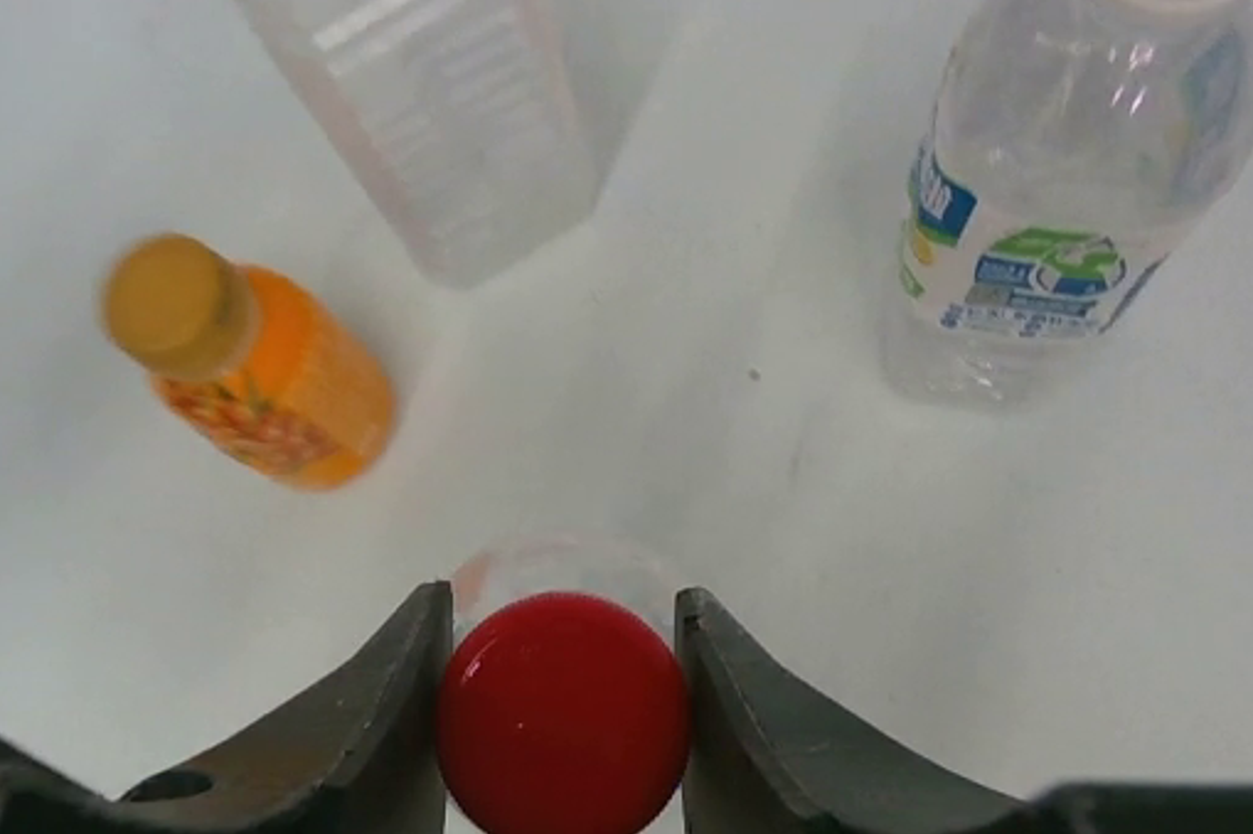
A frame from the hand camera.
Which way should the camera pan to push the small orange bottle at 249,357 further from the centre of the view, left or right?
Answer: right
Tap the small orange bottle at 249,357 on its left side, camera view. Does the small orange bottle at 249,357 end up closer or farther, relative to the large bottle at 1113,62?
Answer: closer
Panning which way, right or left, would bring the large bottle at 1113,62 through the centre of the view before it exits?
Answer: right
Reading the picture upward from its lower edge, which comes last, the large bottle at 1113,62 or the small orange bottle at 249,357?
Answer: the large bottle
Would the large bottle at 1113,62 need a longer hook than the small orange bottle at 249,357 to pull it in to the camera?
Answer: no
